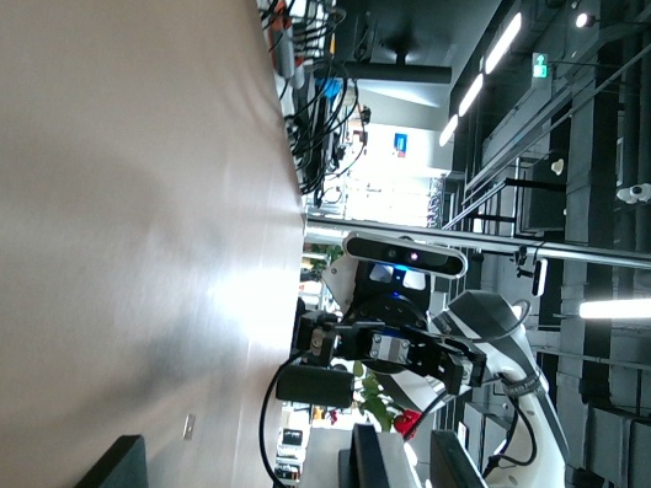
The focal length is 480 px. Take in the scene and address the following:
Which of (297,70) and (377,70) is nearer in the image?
(297,70)

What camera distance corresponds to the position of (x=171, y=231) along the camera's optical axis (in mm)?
345

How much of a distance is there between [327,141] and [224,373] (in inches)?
31.65

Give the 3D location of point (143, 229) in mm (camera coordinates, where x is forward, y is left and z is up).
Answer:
(294, 113, 9)

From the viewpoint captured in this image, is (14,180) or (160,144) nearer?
(14,180)

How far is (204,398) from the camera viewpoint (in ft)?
1.605

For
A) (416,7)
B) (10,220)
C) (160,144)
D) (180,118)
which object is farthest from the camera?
(416,7)

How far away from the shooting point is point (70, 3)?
7.83 inches

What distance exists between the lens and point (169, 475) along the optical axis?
1.281 feet

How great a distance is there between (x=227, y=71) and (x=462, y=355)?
1.208ft

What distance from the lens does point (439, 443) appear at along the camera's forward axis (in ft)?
0.460

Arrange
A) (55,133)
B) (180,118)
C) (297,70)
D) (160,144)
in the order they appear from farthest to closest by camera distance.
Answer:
(297,70)
(180,118)
(160,144)
(55,133)

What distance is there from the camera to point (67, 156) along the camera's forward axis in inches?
8.08

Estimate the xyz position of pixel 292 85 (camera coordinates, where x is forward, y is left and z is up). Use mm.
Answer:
(823, 57, 271)

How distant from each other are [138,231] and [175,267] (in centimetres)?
7.6

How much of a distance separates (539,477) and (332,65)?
0.849 m

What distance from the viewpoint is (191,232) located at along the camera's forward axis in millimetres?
392

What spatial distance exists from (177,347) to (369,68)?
2.995ft

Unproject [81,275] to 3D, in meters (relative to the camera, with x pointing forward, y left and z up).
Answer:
(0.227, 0.117, -0.015)

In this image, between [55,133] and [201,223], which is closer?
[55,133]

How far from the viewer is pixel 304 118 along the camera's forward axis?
100.9 cm

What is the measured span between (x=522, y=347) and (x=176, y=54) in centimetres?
55.2

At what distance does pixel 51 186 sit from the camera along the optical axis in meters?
0.196
